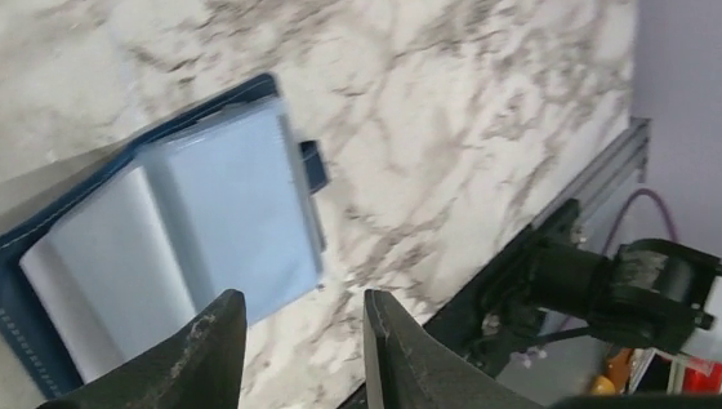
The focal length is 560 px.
Of the spot at (x=316, y=316) and the spot at (x=672, y=182), the shallower in depth is the spot at (x=316, y=316).
The spot at (x=569, y=112) appears at a camera distance of 55.0 centimetres.
Judging by eye, the spot at (x=270, y=111) is 24.4 centimetres from the camera.
The spot at (x=230, y=376) has a depth from the camera of 11.6 centimetres.
